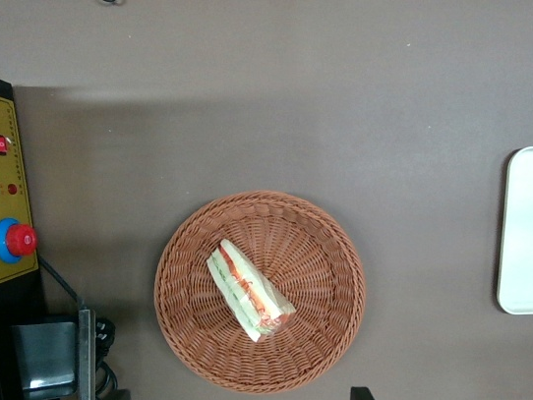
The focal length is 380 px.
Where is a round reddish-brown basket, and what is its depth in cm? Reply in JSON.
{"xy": [317, 215], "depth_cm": 51.8}
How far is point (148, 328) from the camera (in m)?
0.585
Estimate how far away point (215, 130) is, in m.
0.548
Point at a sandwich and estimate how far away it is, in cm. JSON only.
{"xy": [250, 291], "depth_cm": 48.6}
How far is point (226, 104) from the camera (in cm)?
54.4
